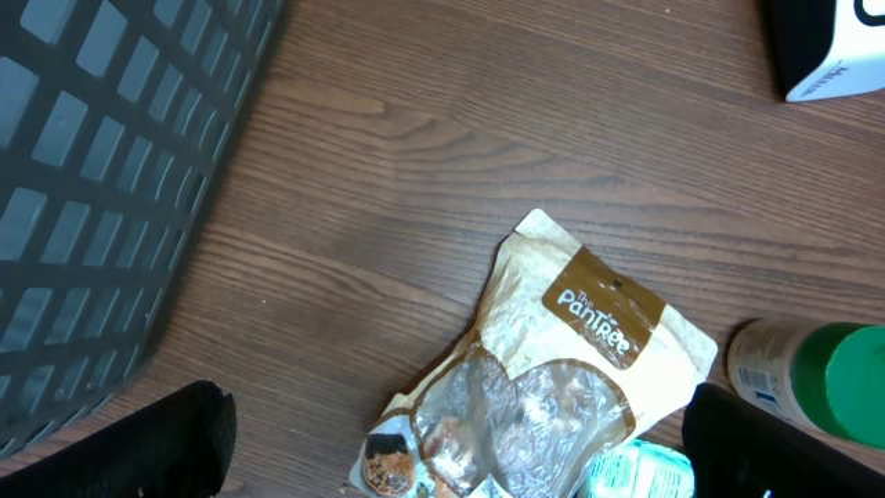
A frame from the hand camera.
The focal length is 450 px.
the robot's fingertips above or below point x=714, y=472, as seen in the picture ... above
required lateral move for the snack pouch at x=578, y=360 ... right
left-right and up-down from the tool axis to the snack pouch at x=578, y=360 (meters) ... 0.09 right, 0.11 down
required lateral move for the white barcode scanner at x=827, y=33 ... right
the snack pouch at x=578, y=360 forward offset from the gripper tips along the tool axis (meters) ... 0.15
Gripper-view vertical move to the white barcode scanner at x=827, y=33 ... up
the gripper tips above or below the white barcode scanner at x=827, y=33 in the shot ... below
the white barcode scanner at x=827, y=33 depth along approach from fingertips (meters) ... 0.26
